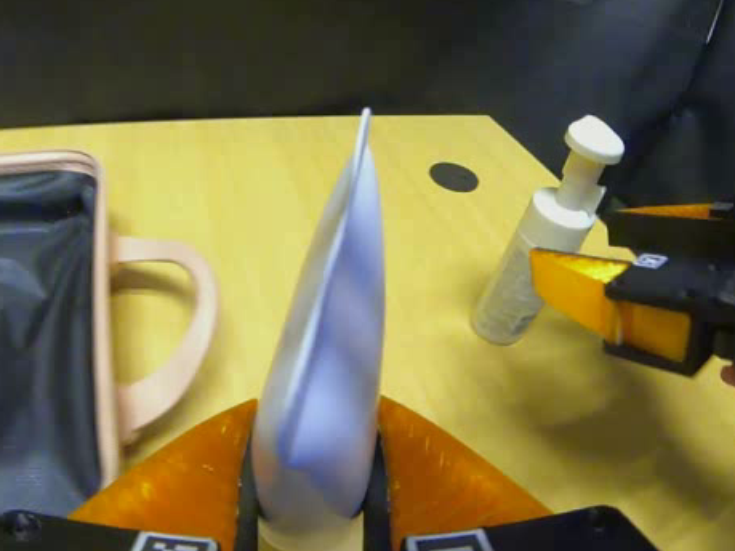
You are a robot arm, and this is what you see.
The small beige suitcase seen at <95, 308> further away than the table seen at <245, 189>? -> No
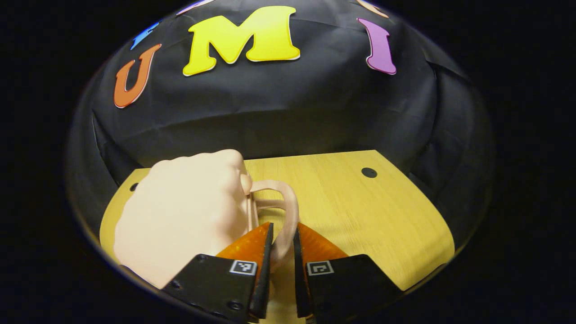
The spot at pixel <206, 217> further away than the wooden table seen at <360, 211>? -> No
